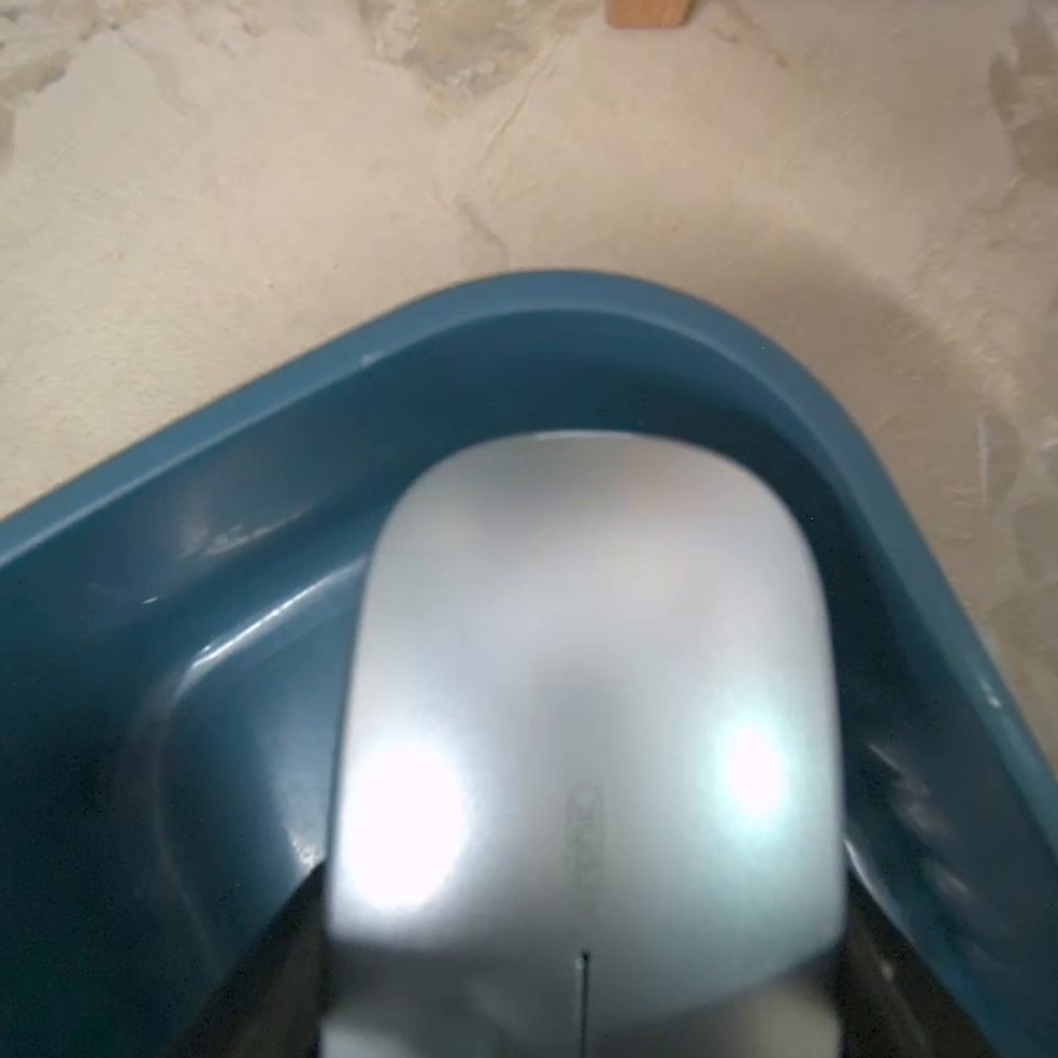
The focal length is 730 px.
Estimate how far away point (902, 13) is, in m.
0.177
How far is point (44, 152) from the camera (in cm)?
17.3
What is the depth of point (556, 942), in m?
0.066
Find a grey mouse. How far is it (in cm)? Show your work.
Location: (586, 883)
Endpoints: (337, 791), (841, 791)
Size in pixels = 841 − 337 = 504 px
True size ≈ 4.9 cm
Distance = focal length × true size / size in pixels = 730 × 4.9 / 504 = 7.1 cm
